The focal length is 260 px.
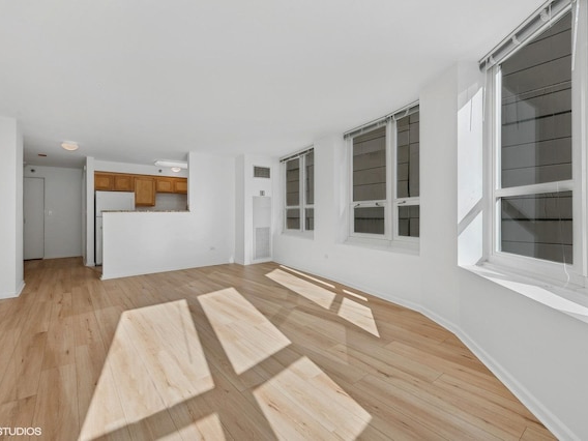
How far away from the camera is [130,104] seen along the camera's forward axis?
315cm

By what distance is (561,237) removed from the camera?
1776 mm

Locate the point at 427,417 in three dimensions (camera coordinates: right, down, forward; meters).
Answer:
(0.76, 1.13, 1.51)

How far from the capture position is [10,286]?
355 centimetres

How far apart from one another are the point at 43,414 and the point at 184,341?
101cm

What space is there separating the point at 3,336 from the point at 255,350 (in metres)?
2.47

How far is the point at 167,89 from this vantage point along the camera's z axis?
9.21 ft

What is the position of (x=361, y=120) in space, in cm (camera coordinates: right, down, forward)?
(101, -150, 392)

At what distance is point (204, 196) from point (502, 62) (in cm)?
535

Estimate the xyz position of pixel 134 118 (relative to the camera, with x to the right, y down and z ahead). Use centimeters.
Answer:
(-230, -146, 364)

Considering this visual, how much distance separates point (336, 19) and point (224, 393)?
2.69m

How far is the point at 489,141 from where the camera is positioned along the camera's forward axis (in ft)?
8.08

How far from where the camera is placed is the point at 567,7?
1.71 meters

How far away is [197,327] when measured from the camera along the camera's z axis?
2656 millimetres

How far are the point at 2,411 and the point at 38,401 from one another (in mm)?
156

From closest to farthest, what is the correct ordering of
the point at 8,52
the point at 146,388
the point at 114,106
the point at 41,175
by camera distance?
the point at 146,388, the point at 8,52, the point at 114,106, the point at 41,175

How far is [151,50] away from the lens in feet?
6.98

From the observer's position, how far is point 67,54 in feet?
7.04

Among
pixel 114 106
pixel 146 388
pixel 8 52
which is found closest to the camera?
pixel 146 388

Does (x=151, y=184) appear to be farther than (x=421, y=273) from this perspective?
Yes

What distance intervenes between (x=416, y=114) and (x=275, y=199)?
146 inches

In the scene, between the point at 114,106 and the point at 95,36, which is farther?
the point at 114,106

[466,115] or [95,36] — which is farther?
[466,115]
